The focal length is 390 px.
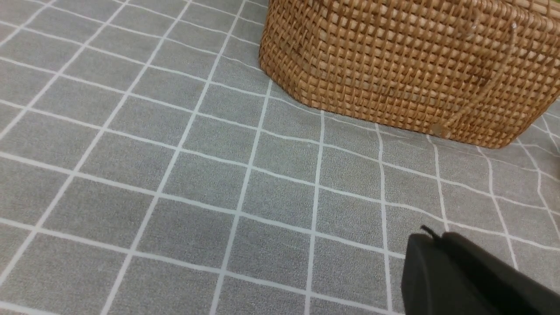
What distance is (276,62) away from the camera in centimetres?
33.2

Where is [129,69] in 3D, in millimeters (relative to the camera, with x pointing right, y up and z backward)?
(-118, 72, -305)

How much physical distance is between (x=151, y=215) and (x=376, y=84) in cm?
19.8

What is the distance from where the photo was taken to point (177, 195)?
0.24 metres

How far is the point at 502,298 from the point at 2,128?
0.27 meters

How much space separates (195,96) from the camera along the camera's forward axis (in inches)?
11.98

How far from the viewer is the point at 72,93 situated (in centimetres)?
27.4

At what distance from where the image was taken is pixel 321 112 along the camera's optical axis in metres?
0.33

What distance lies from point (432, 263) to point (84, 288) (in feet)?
0.55

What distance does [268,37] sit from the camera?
337 millimetres

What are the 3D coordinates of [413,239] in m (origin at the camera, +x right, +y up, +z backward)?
(0.037, -0.021, -0.111)

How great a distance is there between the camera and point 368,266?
0.795ft

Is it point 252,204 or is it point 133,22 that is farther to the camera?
point 133,22

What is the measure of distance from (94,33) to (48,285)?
8.52 inches

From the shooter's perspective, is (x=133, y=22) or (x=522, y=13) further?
(x=133, y=22)

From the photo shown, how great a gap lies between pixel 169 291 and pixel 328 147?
6.26 inches

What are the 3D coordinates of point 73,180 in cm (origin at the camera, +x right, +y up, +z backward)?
(-12.0, -1.1, -22.9)

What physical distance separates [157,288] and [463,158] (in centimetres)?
26.7

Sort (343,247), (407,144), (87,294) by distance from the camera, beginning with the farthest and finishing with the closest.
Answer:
(407,144) > (343,247) > (87,294)

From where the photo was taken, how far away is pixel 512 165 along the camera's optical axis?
352mm

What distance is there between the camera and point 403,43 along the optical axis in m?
0.29

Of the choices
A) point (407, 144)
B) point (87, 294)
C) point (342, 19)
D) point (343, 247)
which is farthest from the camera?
point (407, 144)

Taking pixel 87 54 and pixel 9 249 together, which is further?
pixel 87 54
